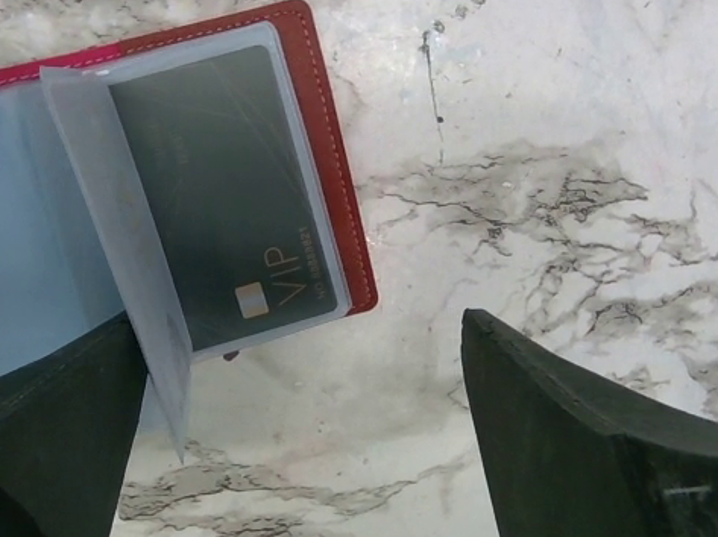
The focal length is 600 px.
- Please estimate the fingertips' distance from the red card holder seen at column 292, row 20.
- ~3.8 inches
